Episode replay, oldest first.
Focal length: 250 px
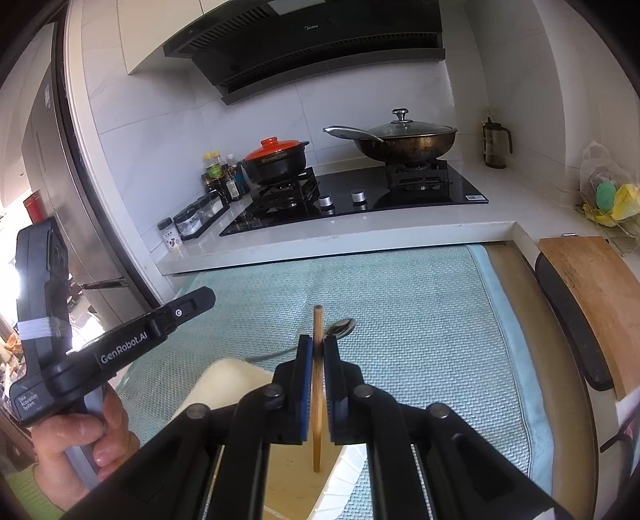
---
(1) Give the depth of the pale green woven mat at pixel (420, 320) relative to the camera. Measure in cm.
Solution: I'd say 36.2 cm.
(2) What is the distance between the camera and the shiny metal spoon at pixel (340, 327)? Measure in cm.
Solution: I'd say 39.7 cm.
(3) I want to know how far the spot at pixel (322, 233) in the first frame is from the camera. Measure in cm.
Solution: Looks like 54.8 cm.
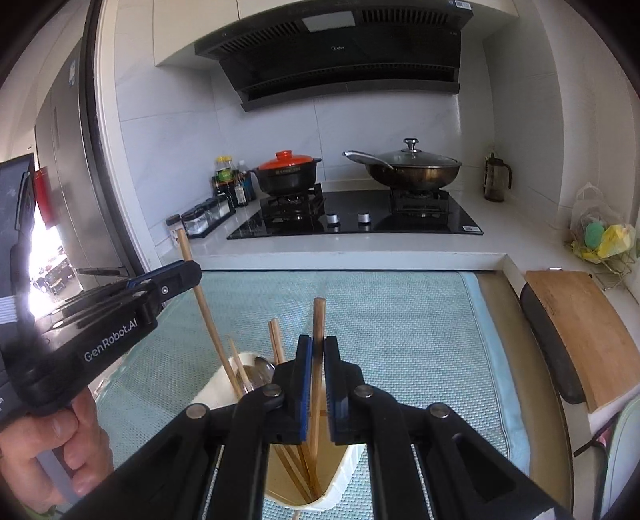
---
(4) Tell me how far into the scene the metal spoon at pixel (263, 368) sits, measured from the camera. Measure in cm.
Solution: About 24.8 cm from the camera.
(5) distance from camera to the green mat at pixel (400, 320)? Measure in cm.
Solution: About 43.9 cm from the camera.
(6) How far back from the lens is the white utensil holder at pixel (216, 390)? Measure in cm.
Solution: 23.1 cm.
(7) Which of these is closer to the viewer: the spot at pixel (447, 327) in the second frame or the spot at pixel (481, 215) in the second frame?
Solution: The spot at pixel (447, 327) in the second frame, by the look of it.
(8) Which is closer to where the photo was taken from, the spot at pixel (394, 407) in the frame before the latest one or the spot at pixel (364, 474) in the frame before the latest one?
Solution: The spot at pixel (394, 407) in the frame before the latest one sits closer.
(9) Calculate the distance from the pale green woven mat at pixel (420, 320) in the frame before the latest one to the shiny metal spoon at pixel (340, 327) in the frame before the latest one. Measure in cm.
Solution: ~13.1 cm
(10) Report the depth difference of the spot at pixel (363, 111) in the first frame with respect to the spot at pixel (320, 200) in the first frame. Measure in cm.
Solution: The spot at pixel (363, 111) in the first frame sits 17.8 cm further back.
